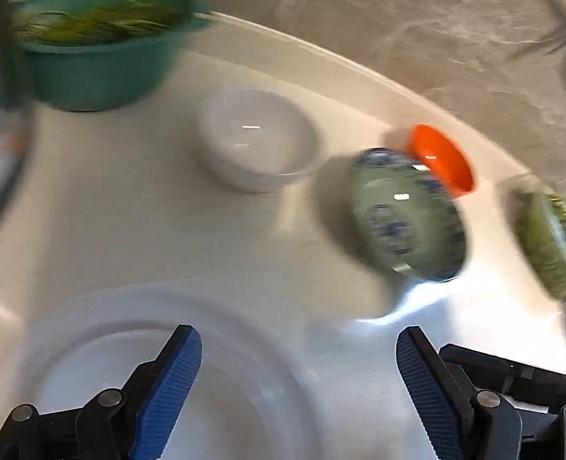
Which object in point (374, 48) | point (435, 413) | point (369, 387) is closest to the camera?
point (435, 413)

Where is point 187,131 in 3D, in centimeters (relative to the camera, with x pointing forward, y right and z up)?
(30.6, -9.4, 9.6)

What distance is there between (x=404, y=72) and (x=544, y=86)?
22.9 cm

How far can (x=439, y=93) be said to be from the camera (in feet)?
1.342

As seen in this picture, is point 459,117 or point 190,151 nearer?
point 190,151

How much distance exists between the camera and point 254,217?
0.928 ft

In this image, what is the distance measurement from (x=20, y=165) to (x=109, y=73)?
4.41 inches

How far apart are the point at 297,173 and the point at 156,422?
9.63 inches

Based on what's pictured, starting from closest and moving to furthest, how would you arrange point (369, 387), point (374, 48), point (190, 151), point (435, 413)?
1. point (435, 413)
2. point (369, 387)
3. point (190, 151)
4. point (374, 48)

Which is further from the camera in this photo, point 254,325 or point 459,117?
point 459,117

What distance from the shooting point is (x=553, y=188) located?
50.6cm

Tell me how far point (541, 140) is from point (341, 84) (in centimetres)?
36.5

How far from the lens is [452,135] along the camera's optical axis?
45.2 cm

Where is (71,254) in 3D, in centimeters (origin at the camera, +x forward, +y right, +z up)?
(20.5, -15.4, -1.6)

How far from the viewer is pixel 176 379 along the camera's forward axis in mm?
86

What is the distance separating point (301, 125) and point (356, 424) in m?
0.278

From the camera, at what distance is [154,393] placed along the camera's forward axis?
0.072m

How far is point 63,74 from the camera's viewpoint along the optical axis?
0.222 metres

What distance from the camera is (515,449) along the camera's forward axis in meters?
0.046

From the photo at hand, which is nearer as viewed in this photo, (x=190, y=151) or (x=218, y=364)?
(x=218, y=364)

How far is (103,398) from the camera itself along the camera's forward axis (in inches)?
2.63

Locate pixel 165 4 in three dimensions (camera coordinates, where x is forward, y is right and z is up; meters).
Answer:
(0.309, -0.142, 0.269)

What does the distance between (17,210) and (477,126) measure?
1.923 feet
